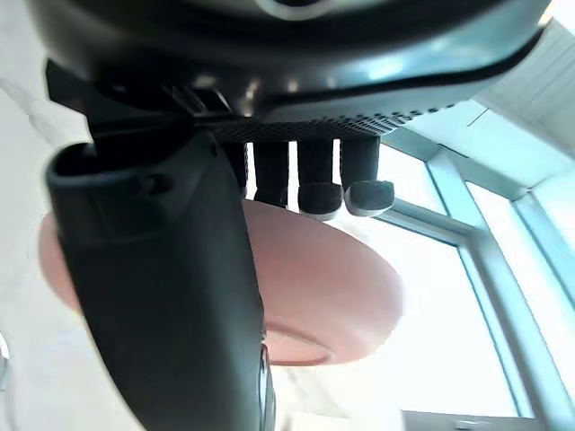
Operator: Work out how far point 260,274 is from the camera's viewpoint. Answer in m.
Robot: about 0.083 metres
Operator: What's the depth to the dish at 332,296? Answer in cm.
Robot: about 9.1 centimetres
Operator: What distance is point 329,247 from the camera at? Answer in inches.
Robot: about 3.5 inches
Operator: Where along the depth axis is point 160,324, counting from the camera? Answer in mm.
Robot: about 51 millimetres
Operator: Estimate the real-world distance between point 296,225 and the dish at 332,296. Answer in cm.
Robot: about 2.7 centimetres
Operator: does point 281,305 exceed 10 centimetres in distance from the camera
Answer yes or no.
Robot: no
